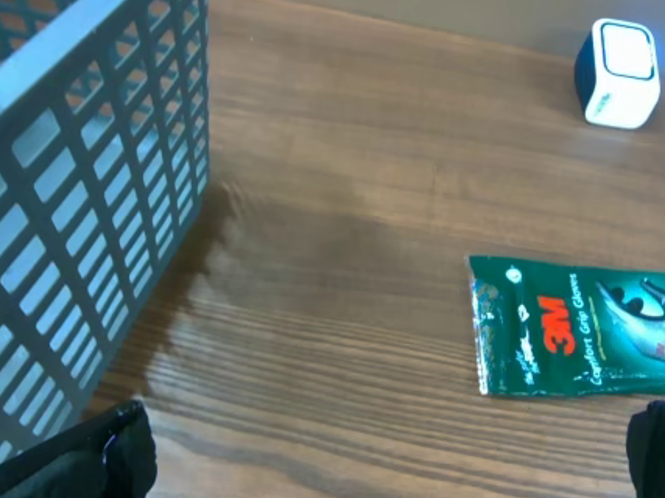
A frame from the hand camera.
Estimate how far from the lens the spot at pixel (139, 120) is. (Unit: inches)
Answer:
13.6 inches from the camera.
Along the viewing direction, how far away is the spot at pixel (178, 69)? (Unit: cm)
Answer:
Its depth is about 34.5 centimetres.
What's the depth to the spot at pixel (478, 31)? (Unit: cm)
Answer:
Roughly 71.7 centimetres.
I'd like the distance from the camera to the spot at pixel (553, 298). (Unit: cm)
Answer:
45.6 centimetres, roughly.
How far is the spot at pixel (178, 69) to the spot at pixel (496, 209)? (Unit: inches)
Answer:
approx 13.5 inches
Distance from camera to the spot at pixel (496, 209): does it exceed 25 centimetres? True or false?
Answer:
true
